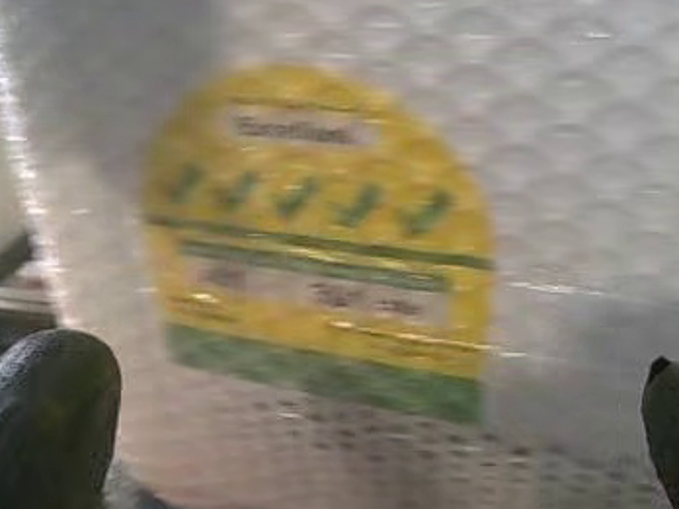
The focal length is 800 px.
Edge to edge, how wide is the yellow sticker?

78 millimeters

